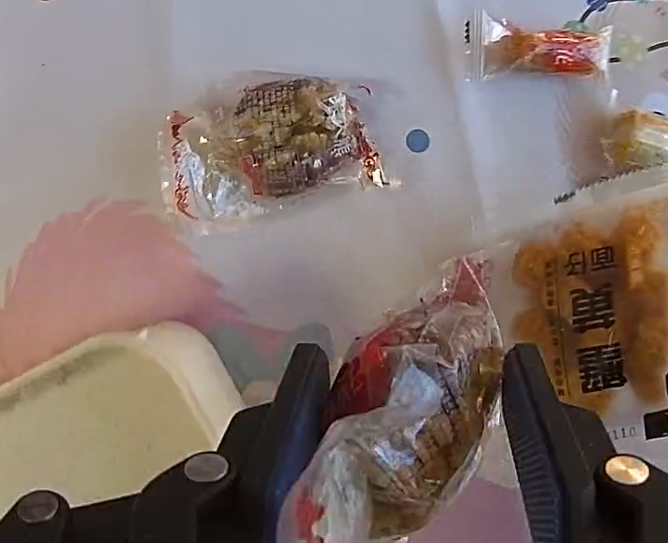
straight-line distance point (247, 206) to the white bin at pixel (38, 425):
6 inches
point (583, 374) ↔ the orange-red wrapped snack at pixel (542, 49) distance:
6 inches
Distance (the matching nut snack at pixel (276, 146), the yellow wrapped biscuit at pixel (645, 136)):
7 inches
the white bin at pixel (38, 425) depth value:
10 inches
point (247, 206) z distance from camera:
10 inches
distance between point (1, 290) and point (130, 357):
3 inches
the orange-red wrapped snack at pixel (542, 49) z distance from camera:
9 inches
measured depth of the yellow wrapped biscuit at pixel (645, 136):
9 inches
